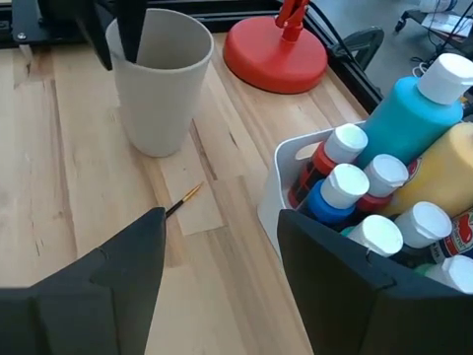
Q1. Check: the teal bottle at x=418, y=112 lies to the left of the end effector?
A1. No.

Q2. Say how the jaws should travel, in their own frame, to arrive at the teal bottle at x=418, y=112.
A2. 14.2 cm to the right, 2.2 cm up, 12.5 cm forward.

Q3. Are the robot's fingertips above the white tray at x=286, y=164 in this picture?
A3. No.

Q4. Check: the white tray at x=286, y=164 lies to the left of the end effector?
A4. No.

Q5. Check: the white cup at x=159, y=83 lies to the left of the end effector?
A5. Yes.

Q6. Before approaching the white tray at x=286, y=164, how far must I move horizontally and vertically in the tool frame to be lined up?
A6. 6.9 cm to the right, 3.2 cm down.

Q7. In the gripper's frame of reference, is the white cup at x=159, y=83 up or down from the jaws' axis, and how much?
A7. 3.9 cm up.

